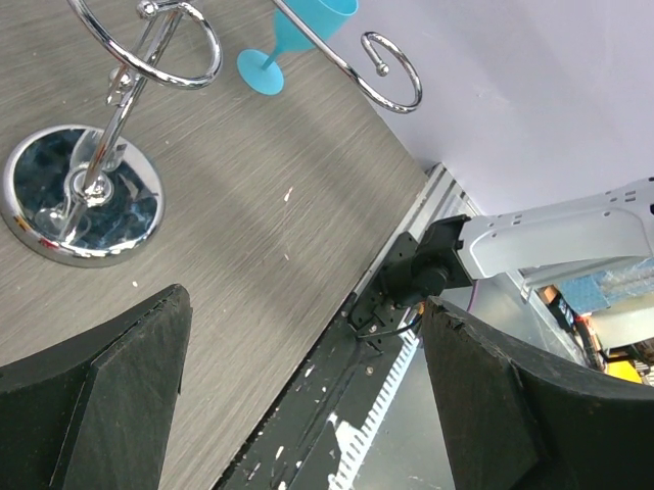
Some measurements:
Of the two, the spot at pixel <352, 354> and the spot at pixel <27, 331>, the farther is the spot at pixel <352, 354>.
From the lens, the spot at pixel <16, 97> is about 0.421 metres away.
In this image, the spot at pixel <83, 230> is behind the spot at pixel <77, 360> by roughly 0.318 metres.
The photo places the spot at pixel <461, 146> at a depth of 0.809 metres.
